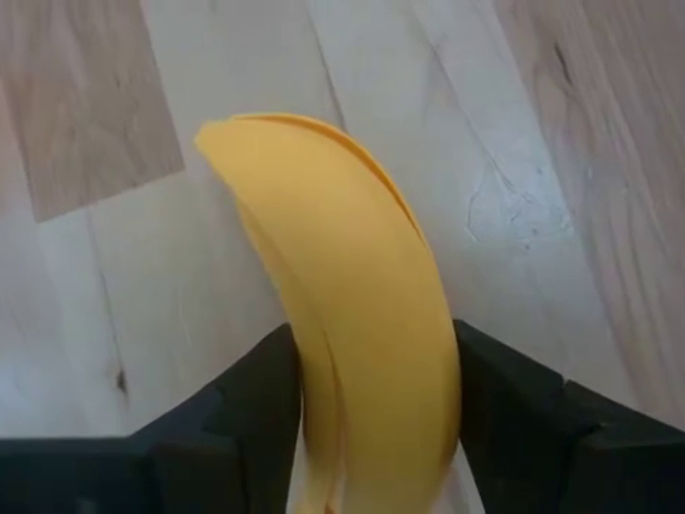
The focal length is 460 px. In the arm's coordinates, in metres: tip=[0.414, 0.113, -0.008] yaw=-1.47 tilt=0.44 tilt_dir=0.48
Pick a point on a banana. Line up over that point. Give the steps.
Banana: at (348, 300)
Spot straight below the gripper: (373, 338)
Offset right in the picture ≈ -0.003 m
Offset up in the picture ≈ 0.010 m
Picture right, in the arm's axes = (cos(yaw), sin(yaw)) = (cos(-1.47), sin(-1.47)) = (0.101, -0.995)
Picture up, in the arm's axes = (-sin(yaw), cos(yaw)) = (0.995, 0.101)
Move = offset right × picture right + offset up × picture up = -0.003 × (0.101, -0.995) + 0.010 × (0.995, 0.101) = (0.010, 0.004) m
Target = tip + move = (0.414, 0.113) + (0.010, 0.004) = (0.424, 0.117) m
Distance to move = √(0.010² + 0.004²) = 0.011 m
Lined up before moving (within 0.02 m)? 0.011 < 0.02, so yes
